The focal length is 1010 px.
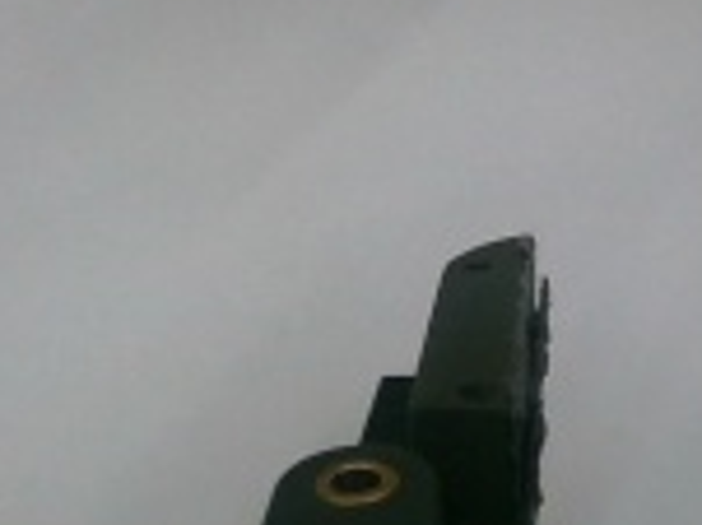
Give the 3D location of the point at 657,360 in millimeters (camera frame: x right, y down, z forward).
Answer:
(60, 19, 190)

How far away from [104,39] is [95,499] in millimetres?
117

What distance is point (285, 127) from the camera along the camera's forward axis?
0.767ft

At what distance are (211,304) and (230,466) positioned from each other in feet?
0.116

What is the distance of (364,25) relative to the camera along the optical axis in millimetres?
251

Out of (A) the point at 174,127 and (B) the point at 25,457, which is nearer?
(B) the point at 25,457

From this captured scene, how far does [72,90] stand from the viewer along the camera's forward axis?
0.811 feet

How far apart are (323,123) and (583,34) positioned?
2.65 inches

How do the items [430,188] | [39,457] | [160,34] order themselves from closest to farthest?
[39,457] < [430,188] < [160,34]

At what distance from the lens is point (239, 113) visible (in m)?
0.238

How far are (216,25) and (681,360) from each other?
0.139 meters

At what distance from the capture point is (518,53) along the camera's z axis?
0.789 feet

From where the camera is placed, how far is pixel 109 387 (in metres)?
0.201

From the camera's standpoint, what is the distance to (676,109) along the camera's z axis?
225 mm

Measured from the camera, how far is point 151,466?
7.50 inches

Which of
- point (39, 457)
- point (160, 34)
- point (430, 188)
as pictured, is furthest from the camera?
point (160, 34)

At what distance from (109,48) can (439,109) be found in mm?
80

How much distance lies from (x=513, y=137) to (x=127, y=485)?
10.7cm

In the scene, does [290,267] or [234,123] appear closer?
[290,267]

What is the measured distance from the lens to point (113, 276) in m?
0.216

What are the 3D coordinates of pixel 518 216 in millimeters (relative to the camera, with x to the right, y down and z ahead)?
(36, -10, 213)

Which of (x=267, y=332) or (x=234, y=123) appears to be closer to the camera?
(x=267, y=332)

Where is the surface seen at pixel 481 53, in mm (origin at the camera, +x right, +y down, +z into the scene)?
(32, -50, 242)
